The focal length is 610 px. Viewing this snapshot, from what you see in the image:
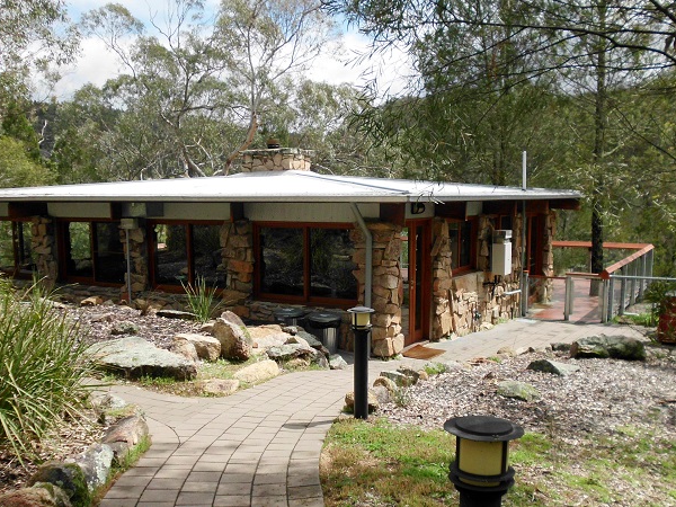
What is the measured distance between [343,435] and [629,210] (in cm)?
1090

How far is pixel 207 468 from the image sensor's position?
3.93 m

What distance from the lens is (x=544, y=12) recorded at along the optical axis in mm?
4530

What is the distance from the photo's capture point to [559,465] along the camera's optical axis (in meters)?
4.05

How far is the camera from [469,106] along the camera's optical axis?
194 inches

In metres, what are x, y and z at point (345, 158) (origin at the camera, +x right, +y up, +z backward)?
(0.31, 4.02, -25.56)

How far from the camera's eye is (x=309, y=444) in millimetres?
4363

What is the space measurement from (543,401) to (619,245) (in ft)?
35.0

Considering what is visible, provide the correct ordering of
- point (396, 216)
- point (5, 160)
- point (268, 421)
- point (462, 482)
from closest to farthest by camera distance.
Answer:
point (462, 482) < point (268, 421) < point (396, 216) < point (5, 160)

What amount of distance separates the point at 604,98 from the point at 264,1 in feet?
64.8

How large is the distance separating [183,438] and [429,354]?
5.17 meters

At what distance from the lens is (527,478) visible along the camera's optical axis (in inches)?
148

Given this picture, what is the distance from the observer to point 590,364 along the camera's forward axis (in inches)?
282

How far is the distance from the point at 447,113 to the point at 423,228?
5.17 metres

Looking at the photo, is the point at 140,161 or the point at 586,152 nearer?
the point at 586,152

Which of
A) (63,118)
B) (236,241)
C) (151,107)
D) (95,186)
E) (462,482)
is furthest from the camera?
(63,118)

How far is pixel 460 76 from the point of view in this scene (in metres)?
4.75

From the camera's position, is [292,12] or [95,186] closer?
[95,186]

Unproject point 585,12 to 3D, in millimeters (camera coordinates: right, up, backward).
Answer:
(1852, 1801, -4486)

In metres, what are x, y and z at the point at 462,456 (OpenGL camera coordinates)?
(0.50, -0.81, -2.40)

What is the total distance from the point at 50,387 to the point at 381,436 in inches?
90.6

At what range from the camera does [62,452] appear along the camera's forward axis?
3873 mm
